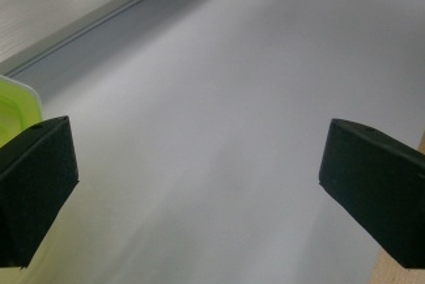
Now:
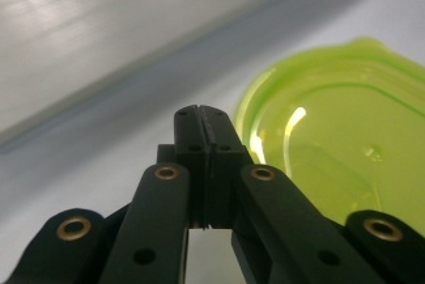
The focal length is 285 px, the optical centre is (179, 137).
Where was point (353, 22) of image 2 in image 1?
[214, 8]
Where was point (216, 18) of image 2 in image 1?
[83, 17]
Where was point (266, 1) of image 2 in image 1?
out of view
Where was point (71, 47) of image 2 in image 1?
out of view
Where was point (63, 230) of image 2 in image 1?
on the gripper
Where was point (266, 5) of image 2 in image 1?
[135, 3]
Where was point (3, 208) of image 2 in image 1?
out of view
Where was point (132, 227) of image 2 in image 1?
on the gripper
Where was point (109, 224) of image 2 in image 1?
on the gripper
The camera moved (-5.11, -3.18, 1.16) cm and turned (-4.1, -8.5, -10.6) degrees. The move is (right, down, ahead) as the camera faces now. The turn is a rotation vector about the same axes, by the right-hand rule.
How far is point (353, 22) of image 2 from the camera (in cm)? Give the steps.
Same point in image 1: (214, 8)
Lens distortion: small
With the camera's turn undone = (214, 8) rotated by (4.1, 8.5, 10.6) degrees = (287, -9)
Disparity in x = 287 − 353 = -66 px
Pixels from centre = 287 − 179 = 108 px
Depth = (focal length × move right − pixels from centre × move ahead) ÷ disparity = (285 × (-5.11) − 108 × 1.16) ÷ (-66) = (-1456.35 − 125.28) ÷ (-66) = -1581.63 ÷ (-66) = 24.0 cm
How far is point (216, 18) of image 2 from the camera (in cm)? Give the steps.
Same point in image 1: (83, 17)
Lens distortion: small
With the camera's turn undone = (83, 17) rotated by (4.1, 8.5, 10.6) degrees = (151, -15)
Disparity in x = 151 − 216 = -65 px
Pixels from centre = 151 − 179 = -28 px
Depth = (focal length × move right − pixels from centre × move ahead) ÷ disparity = (285 × (-5.11) − (-28) × 1.16) ÷ (-65) = (-1456.35 − (-32.48)) ÷ (-65) = -1423.87 ÷ (-65) = 21.9 cm
